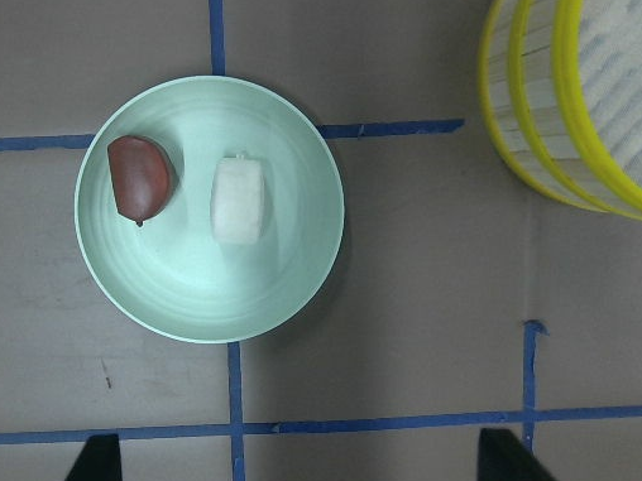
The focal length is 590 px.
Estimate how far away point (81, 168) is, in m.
0.429
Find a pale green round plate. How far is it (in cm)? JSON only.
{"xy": [197, 289], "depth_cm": 46.4}
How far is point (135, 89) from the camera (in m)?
0.449
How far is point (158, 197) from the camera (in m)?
0.422
